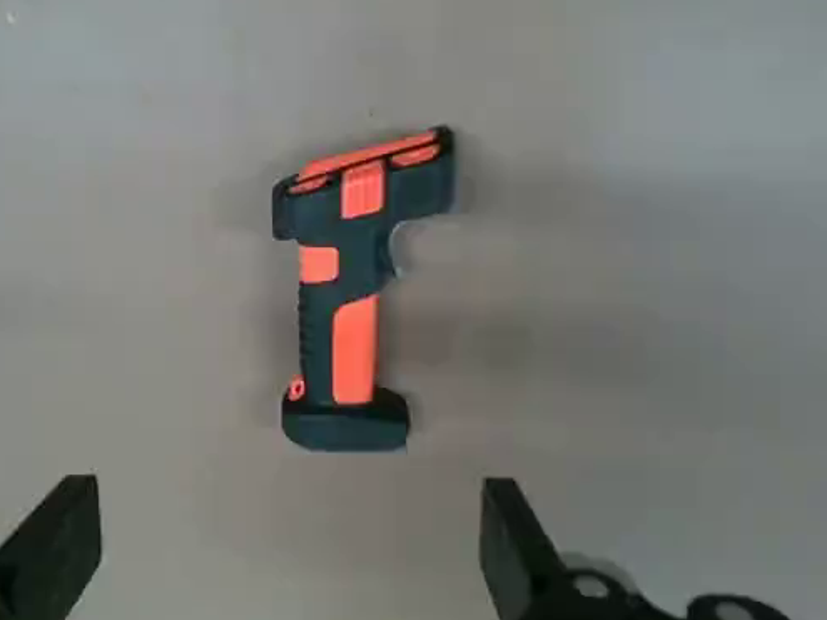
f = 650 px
From where this photo was taken, how far away is the orange-black scanner at [351, 284]?
The depth is 13.9in.

Need the left-right offset of the orange-black scanner at [351, 284] wrt the fingertips.
Probably 0.7in to the right.

Gripper vs the orange-black scanner at [351, 284] in the camera picture: move up or move down to point straight at it?
Looks like up.

